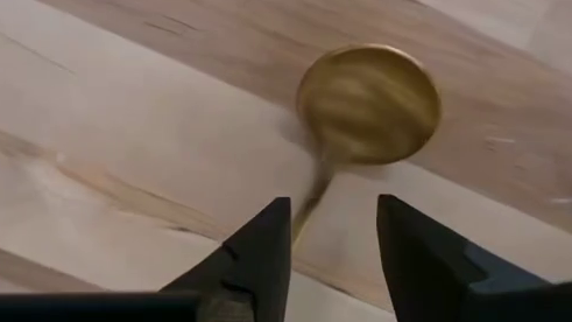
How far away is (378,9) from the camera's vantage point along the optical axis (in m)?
0.109

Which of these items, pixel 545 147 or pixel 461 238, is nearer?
pixel 461 238

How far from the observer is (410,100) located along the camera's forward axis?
110 mm

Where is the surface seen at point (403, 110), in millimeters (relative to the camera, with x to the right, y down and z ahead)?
(35, -15, 111)

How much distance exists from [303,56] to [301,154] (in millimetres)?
32

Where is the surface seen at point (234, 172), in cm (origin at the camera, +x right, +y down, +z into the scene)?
(-1.7, 0.4, 12.9)

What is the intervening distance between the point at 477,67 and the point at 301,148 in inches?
2.35

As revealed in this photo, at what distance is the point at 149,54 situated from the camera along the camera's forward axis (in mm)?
118

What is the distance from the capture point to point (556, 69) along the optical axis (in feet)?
0.360

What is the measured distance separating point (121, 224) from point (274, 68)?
7.9 centimetres

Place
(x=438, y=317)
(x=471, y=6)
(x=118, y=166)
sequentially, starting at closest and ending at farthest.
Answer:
(x=438, y=317)
(x=471, y=6)
(x=118, y=166)

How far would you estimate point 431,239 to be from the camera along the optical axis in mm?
75

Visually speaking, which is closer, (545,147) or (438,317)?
(438,317)

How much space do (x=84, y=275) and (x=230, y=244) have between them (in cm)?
10.3

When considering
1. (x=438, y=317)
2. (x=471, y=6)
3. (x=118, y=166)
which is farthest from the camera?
(x=118, y=166)

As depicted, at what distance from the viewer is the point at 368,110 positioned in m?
0.112

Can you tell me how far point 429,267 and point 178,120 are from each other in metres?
0.089

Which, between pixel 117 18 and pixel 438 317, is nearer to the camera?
pixel 438 317

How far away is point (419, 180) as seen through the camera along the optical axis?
12.5 cm

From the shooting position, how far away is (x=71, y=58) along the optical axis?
0.121m

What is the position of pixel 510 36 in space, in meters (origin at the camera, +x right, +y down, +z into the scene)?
(0.067, -0.037, 0.108)

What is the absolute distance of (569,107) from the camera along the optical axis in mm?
113

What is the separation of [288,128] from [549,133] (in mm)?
83
